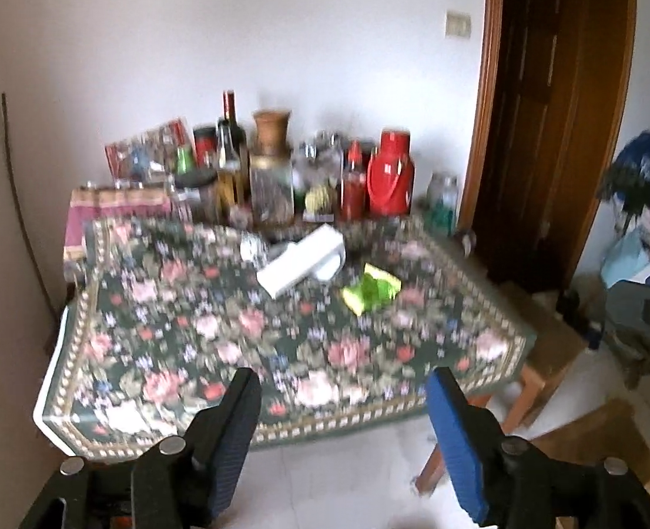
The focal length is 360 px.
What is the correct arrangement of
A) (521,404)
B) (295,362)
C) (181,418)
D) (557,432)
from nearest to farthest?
(181,418) → (295,362) → (557,432) → (521,404)

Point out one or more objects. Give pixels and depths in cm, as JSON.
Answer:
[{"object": "crumpled green wrapper", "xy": [371, 289], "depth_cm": 57.1}, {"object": "big table", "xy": [203, 329], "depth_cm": 51.7}, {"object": "red flask", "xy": [389, 178], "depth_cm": 75.1}, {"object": "long white box", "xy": [301, 260], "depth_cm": 60.2}]

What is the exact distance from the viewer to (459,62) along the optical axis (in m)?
0.954

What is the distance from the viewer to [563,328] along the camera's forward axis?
2.839 feet

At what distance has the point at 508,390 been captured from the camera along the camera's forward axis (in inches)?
46.81

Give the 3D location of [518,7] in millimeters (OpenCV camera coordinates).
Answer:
(1005, -1413, 1371)

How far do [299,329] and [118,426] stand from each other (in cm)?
29.6

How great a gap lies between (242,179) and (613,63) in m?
1.652

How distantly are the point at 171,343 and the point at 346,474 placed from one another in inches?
30.71

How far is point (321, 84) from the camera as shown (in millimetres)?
937

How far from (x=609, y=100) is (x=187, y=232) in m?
1.756

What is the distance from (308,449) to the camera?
106.1cm

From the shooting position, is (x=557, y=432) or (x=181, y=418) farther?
(x=557, y=432)

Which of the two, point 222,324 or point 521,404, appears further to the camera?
point 521,404

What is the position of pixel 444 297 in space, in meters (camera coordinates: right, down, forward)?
(0.195, 0.053, 0.570)

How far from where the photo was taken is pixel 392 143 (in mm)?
724

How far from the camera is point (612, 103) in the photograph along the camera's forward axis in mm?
1121

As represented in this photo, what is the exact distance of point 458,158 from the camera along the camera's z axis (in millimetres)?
1156
